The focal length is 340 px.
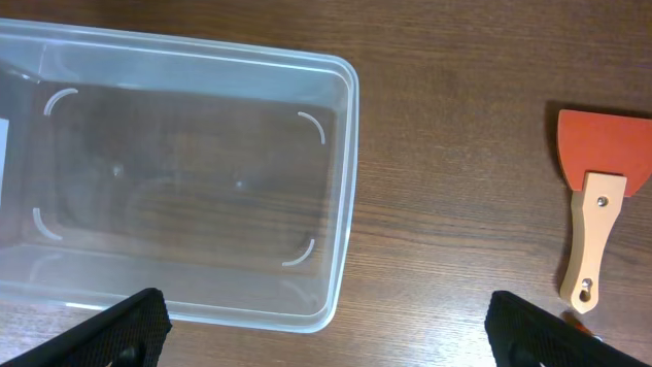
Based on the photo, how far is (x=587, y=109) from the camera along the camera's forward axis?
0.31 metres

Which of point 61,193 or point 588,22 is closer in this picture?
point 588,22

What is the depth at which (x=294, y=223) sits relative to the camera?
1.069ft

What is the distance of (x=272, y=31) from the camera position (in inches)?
12.53

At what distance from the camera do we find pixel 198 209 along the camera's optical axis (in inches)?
12.93

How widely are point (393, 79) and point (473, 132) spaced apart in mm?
90

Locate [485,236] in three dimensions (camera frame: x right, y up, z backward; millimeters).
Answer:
(153, -51, -321)

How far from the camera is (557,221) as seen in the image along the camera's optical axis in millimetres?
318

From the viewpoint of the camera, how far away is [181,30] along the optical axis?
0.32 m

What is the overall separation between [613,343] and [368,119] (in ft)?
1.05

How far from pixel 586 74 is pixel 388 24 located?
19.1 centimetres

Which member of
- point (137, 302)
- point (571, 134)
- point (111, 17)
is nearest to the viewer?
point (137, 302)

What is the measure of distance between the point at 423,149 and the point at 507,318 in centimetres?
24.8

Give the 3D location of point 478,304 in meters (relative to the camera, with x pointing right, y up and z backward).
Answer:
(0.148, -0.118, -0.324)

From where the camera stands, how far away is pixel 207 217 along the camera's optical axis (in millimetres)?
328

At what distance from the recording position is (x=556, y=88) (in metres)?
0.31

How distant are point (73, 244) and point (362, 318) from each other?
30.0 centimetres

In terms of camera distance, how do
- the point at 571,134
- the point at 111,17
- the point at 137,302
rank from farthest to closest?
the point at 111,17, the point at 571,134, the point at 137,302

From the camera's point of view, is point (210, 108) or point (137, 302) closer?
point (137, 302)

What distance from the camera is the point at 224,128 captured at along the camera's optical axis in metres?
0.32

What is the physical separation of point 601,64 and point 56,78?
0.52m

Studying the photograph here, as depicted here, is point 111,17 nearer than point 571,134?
No

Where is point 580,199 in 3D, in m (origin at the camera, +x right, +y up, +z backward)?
(0.232, -0.015, -0.304)
